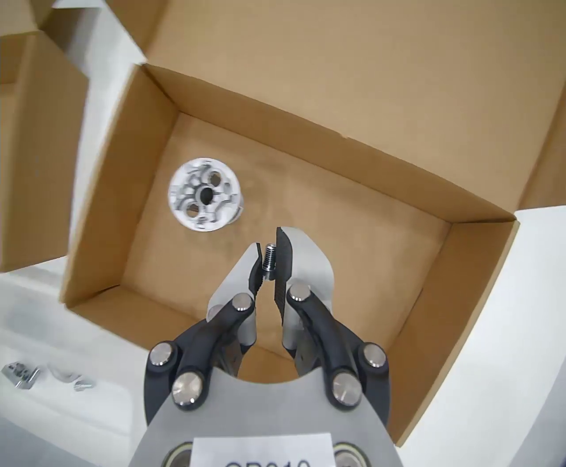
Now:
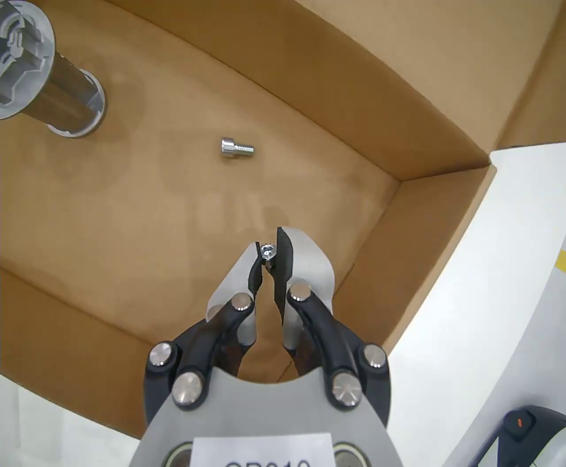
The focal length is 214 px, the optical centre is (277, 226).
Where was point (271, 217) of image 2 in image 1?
[359, 259]
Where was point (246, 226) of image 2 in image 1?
[343, 266]
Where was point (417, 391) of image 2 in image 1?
[487, 385]
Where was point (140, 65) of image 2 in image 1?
[264, 170]
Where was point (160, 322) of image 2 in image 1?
hidden
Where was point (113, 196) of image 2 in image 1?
hidden
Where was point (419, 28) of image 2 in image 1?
[458, 148]
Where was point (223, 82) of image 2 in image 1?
[318, 173]
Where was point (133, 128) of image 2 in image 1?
[264, 210]
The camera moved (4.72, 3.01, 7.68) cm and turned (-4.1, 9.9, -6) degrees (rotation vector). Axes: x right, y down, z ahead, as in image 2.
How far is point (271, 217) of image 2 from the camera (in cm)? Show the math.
Same point in image 1: (359, 259)
Lens distortion: small
Without the rotation = (359, 259) rotated by (4.1, -9.9, 6) degrees = (316, 248)
Parallax in x = 316 - 271 = 45 px
Pixels from centre = 316 - 277 = 39 px
Depth = (focal length * move right - pixels from centre * move ahead) / parallax = (214 * 4.72 - 39 * 7.68) / 45 = (1010.08 - 299.52) / 45 = 710.56 / 45 = 15.8 cm
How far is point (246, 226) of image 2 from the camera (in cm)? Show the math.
Same point in image 1: (343, 266)
Lens distortion: small
Without the rotation = (343, 266) rotated by (4.1, -9.9, 6) degrees = (300, 254)
Parallax in x = 300 - 246 = 54 px
Pixels from centre = 300 - 277 = 23 px
Depth = (focal length * move right - pixels from centre * move ahead) / parallax = (214 * 4.72 - 23 * 7.68) / 54 = (1010.08 - 176.64) / 54 = 833.44 / 54 = 15.4 cm
